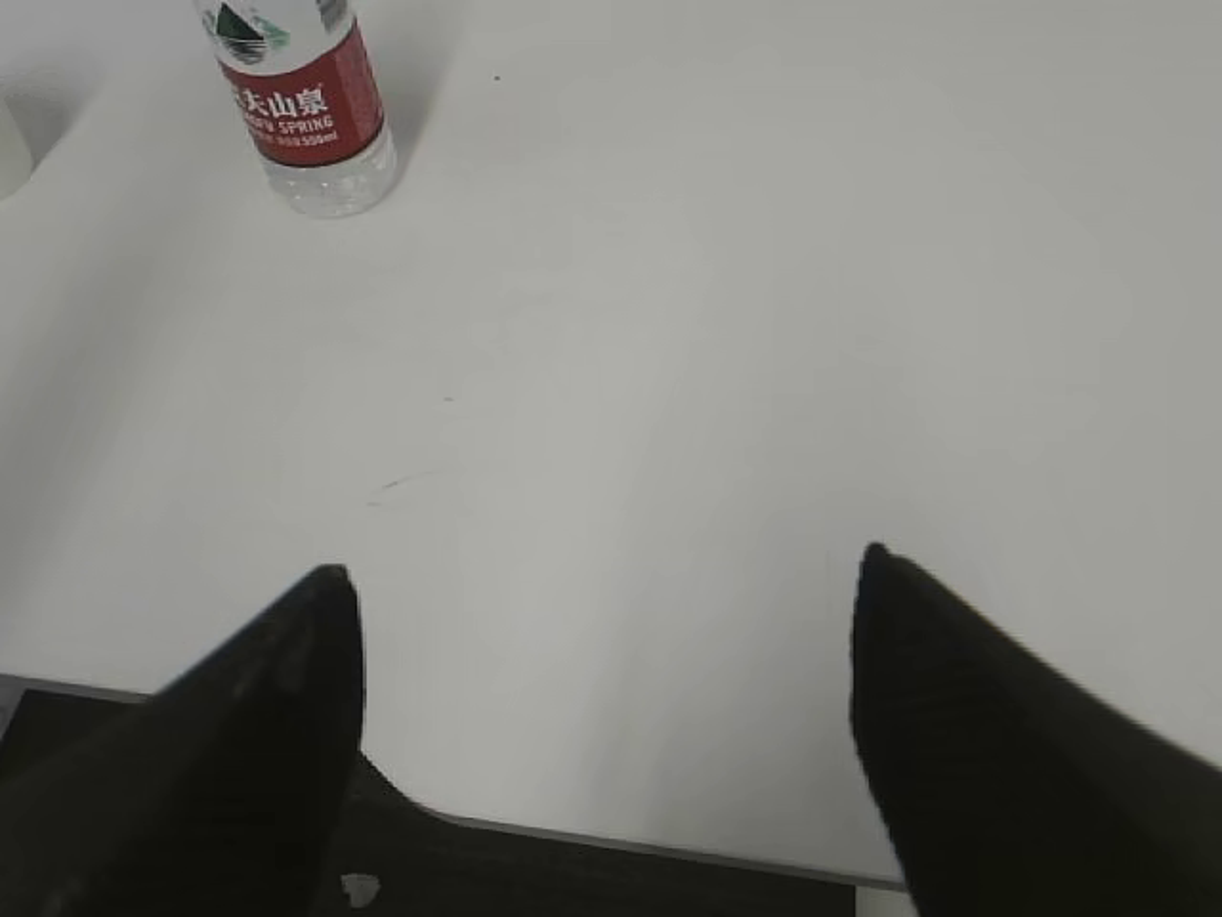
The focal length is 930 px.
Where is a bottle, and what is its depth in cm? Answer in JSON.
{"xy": [294, 65], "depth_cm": 38.3}
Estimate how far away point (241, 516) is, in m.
0.370
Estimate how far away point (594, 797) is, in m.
0.304
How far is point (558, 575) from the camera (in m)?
0.348
